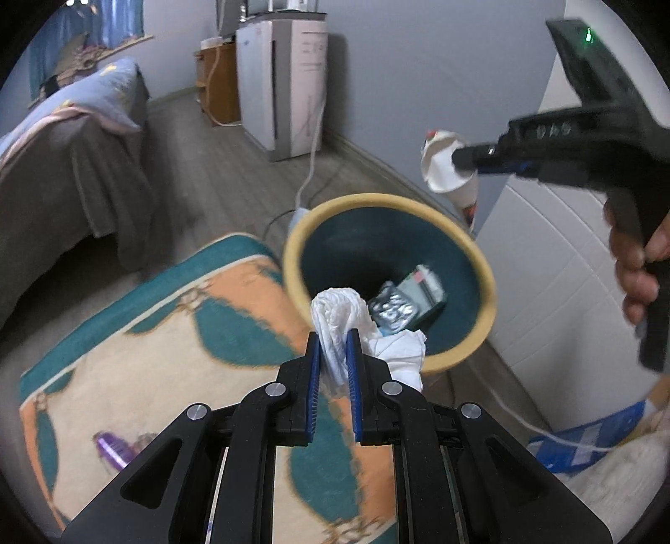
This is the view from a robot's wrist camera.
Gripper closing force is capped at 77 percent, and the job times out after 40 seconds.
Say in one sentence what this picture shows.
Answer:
A black gripper holds a crumpled white tissue near an open round bin in a bedroom, while a hand at the right holds another black gripping tool with a crumpled wrapper at its tip.
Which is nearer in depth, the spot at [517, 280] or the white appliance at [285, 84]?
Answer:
the spot at [517, 280]
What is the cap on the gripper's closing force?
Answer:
The closing force is capped at 77 percent.
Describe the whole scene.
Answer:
This is a room with a grey wood-look floor, a patterned rug in teal, cream and orange, and a bed at the left. A round bin with a yellow rim and dark inside stands by the rug with some rubbish in it. Two black grippers are in view, one reaching up from the bottom and one held by a hand at the right.
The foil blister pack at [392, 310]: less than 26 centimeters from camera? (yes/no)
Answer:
no
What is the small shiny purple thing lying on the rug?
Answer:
A crumpled purple wrapper, by the look of it
